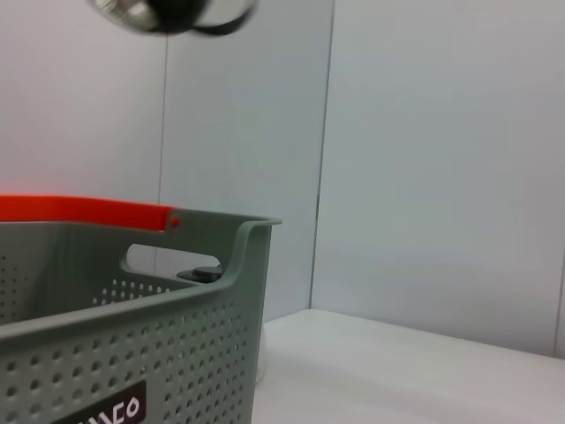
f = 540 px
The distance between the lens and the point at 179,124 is 64 centimeters.
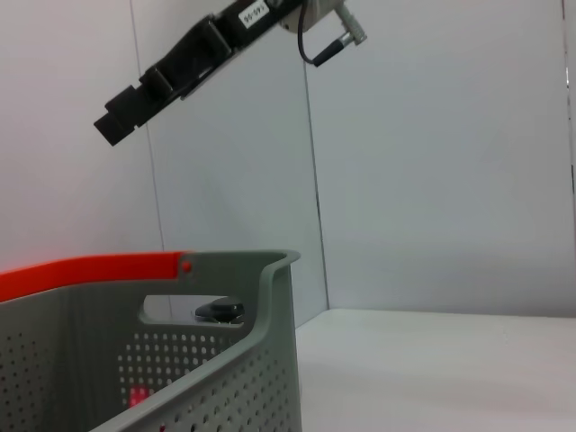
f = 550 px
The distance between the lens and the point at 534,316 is 81 centimeters.
